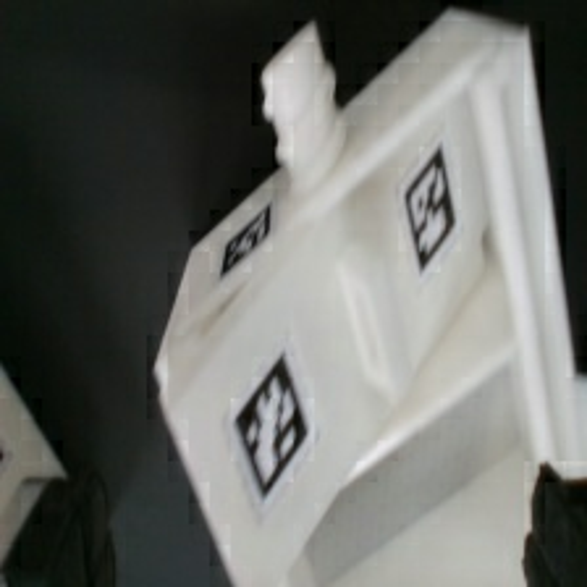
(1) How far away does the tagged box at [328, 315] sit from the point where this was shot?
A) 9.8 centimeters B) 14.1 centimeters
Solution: B) 14.1 centimeters
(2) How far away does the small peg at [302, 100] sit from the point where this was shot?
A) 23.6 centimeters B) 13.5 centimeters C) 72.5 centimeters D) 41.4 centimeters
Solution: B) 13.5 centimeters
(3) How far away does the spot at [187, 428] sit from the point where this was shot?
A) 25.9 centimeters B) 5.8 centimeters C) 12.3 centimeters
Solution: C) 12.3 centimeters
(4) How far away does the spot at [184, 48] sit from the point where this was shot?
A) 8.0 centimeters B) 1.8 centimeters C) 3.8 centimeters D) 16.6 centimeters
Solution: D) 16.6 centimeters
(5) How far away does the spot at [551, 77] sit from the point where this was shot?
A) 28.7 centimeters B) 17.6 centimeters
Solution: B) 17.6 centimeters
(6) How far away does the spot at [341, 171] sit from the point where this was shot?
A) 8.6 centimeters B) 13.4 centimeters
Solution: B) 13.4 centimeters
